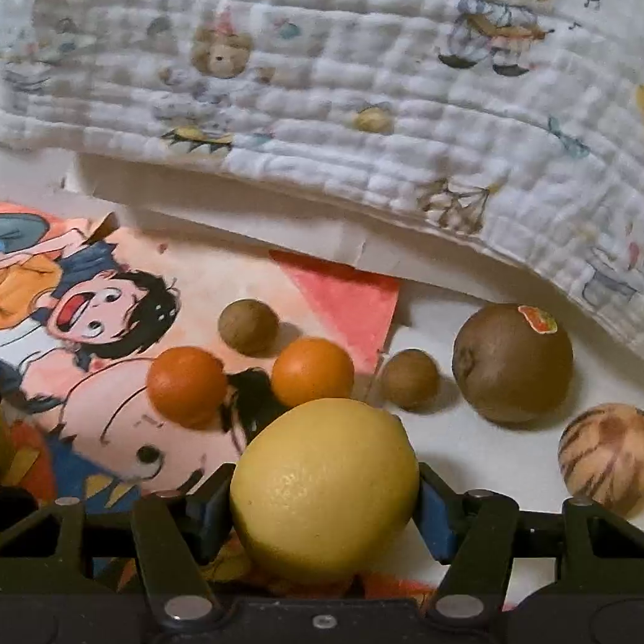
object width the yellow lemon near column 324, row 487: 6 centimetres
the yellow lemon near column 324, row 487 → the striped round fruit near column 613, row 451 length: 12 centimetres
shallower of the yellow lemon near column 324, row 487 and the striped round fruit near column 613, row 451: the yellow lemon
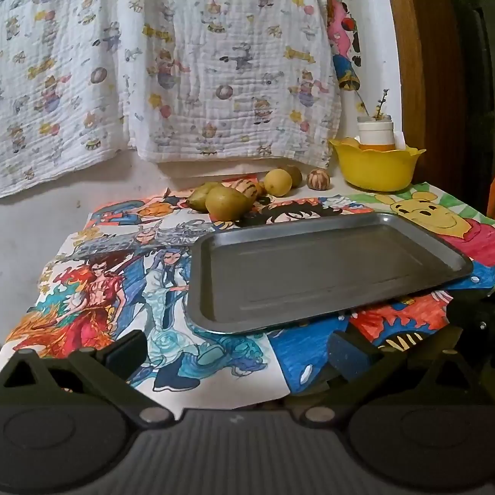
object width the brown fruit near column 227, row 205: 7 centimetres
the brown fruit near column 227, row 205 → the yellow round fruit near column 277, row 181 length: 15 centimetres
shallower of the yellow round fruit near column 277, row 181 and the brown fruit near column 227, row 205: the brown fruit
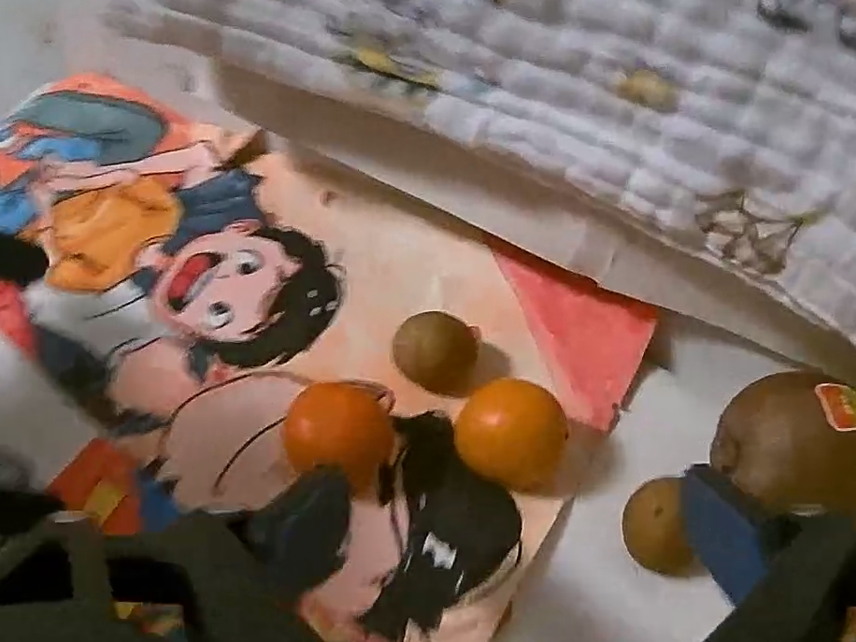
object width the kiwi near column 437, row 349: 3 centimetres
